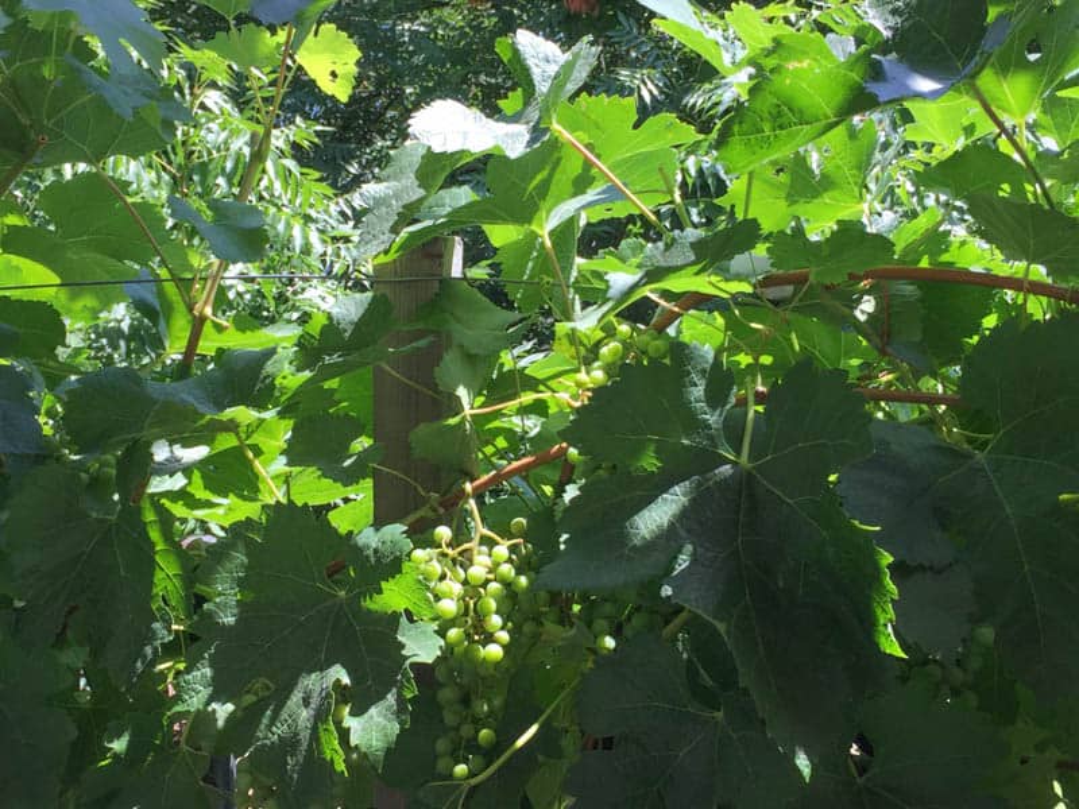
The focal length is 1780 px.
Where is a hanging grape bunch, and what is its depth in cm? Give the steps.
Position in the image: (476, 631)
Edges: (463, 780), (474, 502)
Apparent size = √((474 - 463)² + (780 - 502)²) = 278 px
True size ≈ 16.0 cm
Distance = focal length · true size / apparent size = 1780 · 16.0 / 278 = 102.4 cm
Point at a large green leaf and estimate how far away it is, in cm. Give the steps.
Position in the image: (739, 529)
Edges: (623, 375), (861, 693)
Apparent size = √((861 - 623)² + (693 - 375)²) = 397 px
True size ≈ 20.6 cm
Distance = focal length · true size / apparent size = 1780 · 20.6 / 397 = 92.4 cm
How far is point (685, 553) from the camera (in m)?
0.935
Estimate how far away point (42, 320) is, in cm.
125.6
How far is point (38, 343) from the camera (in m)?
1.261
